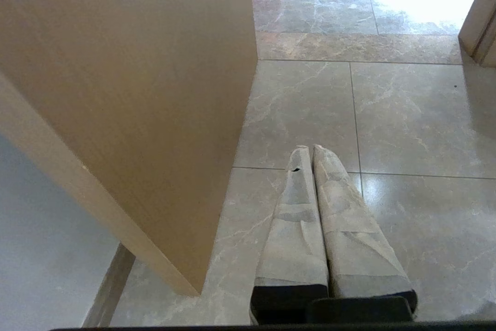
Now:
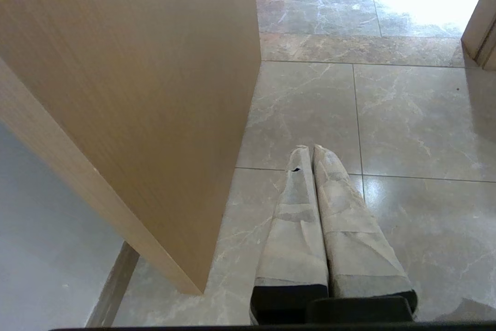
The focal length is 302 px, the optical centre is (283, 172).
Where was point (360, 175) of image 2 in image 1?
[359, 173]
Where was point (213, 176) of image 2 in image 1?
[210, 176]
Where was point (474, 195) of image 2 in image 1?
[474, 192]
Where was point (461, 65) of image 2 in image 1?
[458, 62]
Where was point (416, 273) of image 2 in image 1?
[416, 271]
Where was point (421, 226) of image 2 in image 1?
[420, 223]
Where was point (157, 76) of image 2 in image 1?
[150, 73]
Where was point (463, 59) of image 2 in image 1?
[460, 56]
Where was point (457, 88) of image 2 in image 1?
[455, 86]
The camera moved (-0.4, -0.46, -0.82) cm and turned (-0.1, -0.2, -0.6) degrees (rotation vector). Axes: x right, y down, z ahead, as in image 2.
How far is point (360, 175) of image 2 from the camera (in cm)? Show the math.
In image 1: (359, 173)
Lens distortion: small
Without the rotation = (359, 173) rotated by (0.1, 0.2, 0.6) degrees = (360, 173)
Disparity in y = 173 − 175 = -2 px, too small to triangulate
Depth ≈ 93.6 cm
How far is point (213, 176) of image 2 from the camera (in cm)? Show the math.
In image 1: (210, 176)
Lens distortion: small
Without the rotation = (210, 176) rotated by (0.1, 0.2, 0.6) degrees = (211, 175)
Disparity in x = 211 − 213 = -2 px, too small to triangulate
Depth ≈ 74.3 cm
